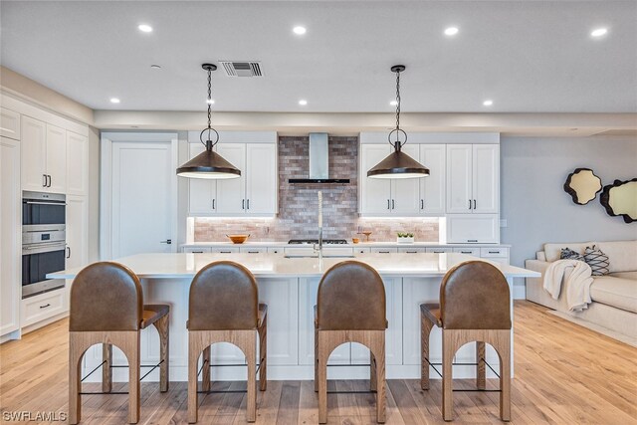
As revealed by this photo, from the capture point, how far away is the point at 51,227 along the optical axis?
13.0ft

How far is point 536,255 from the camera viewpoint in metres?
5.36

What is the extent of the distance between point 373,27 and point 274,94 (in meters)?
1.66

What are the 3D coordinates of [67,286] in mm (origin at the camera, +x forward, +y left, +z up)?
(4223, 2967, -870)

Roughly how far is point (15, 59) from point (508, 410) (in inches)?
181

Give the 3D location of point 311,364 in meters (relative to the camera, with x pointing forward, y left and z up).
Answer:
(2.65, 0.06, -1.13)

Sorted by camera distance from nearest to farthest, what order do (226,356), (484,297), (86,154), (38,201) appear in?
(484,297) < (226,356) < (38,201) < (86,154)

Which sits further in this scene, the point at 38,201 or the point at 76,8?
the point at 38,201

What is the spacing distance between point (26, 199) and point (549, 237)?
676cm

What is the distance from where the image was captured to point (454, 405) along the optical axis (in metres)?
2.29

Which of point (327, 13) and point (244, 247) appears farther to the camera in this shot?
point (244, 247)

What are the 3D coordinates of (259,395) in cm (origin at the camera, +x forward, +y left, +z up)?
(243, 40, -124)

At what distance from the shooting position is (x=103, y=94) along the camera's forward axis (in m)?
4.01

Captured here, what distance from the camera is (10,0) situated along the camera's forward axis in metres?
2.24

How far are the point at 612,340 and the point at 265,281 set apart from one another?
3506 mm

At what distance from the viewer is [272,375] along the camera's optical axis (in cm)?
264

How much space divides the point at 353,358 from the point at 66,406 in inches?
74.9

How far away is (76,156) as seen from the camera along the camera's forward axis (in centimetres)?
443

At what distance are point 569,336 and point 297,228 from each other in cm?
354

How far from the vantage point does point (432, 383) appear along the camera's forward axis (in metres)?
2.59

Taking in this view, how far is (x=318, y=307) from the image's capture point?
6.78 feet

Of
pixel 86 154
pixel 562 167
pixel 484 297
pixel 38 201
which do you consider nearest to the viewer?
pixel 484 297

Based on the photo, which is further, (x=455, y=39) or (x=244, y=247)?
(x=244, y=247)
